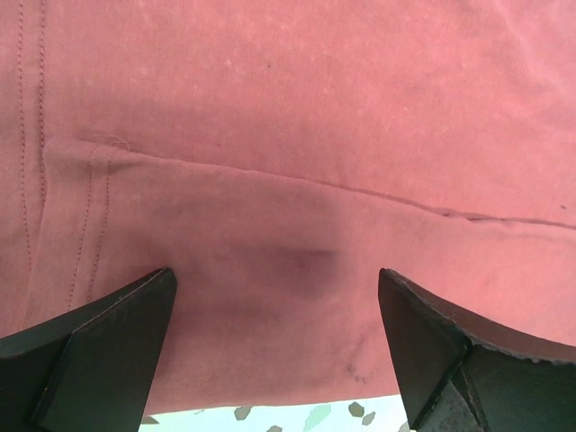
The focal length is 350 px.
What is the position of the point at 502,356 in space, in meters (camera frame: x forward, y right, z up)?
(0.062, 0.037, -0.025)

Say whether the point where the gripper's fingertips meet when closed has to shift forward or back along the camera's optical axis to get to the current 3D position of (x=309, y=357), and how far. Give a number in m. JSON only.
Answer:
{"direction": "forward", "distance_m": 0.026}

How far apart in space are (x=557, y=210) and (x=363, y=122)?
0.490 ft

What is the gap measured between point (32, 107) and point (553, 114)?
25.1 centimetres

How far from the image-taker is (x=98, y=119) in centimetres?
12.8

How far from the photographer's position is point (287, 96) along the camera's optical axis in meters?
0.15

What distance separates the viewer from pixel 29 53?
0.12 meters

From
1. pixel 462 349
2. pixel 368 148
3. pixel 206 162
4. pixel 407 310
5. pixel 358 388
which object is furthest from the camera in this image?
pixel 358 388

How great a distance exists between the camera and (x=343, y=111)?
0.16 m

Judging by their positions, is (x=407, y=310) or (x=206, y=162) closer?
(x=407, y=310)

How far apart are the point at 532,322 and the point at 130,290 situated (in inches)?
9.94

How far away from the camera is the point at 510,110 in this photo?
18.7 cm

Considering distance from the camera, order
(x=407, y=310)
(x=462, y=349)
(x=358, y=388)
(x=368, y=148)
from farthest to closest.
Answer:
(x=358, y=388) > (x=368, y=148) > (x=407, y=310) > (x=462, y=349)

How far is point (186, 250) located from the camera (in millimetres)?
145

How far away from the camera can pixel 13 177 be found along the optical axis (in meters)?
0.12

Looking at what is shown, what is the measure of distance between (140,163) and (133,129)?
0.01 metres

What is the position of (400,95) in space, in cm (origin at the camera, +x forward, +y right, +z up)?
(16.5, 5.0, 5.8)

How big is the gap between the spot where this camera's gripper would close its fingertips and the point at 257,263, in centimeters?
1.3

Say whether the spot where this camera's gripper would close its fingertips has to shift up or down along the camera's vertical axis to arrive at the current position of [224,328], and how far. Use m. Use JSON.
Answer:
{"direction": "down", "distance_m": 0.025}

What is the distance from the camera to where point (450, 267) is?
0.651ft

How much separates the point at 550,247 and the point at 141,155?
24.4cm

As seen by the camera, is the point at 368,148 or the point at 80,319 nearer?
the point at 80,319

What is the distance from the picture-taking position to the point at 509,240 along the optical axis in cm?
20.8

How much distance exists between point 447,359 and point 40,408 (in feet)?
0.29

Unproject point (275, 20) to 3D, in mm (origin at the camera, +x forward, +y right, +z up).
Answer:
(138, -7, 79)

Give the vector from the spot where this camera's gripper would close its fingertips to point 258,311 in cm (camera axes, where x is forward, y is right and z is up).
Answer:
(1.2, -0.8, -1.8)

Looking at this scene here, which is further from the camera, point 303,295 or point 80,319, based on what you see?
point 303,295
